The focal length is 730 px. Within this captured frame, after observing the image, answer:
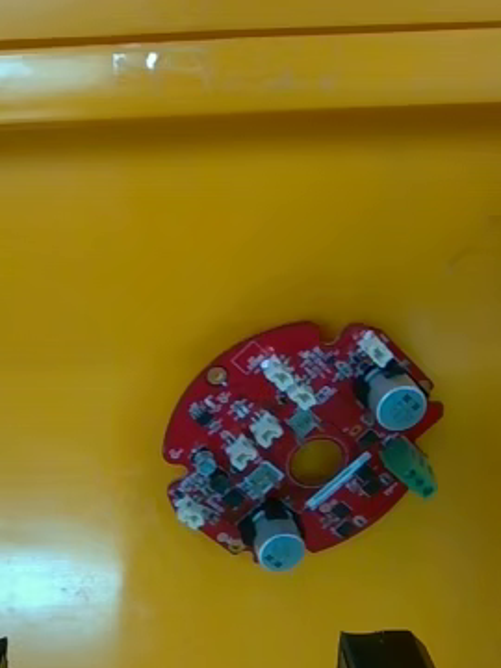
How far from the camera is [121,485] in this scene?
0.829 ft

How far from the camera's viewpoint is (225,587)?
0.271m

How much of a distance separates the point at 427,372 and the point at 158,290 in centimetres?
9.4

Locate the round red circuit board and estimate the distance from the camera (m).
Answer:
[303, 442], 0.244 m

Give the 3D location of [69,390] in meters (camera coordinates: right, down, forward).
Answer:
(-0.060, 0.019, 0.239)

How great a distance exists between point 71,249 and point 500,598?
20.6 centimetres

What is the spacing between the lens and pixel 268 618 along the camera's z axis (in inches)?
10.94

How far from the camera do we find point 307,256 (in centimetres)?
23.3

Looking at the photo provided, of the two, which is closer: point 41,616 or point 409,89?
point 409,89

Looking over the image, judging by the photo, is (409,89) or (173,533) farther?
(173,533)

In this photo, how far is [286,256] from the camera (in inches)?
9.14

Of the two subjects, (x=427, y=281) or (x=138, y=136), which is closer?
(x=138, y=136)

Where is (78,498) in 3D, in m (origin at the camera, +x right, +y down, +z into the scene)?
(-0.060, 0.058, 0.253)

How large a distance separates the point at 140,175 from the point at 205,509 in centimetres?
11.3

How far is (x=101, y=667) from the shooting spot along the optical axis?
27.7cm

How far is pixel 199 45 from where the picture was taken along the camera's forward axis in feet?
0.495

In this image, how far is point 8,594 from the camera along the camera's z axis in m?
0.263

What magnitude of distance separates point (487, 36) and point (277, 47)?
4.4 centimetres
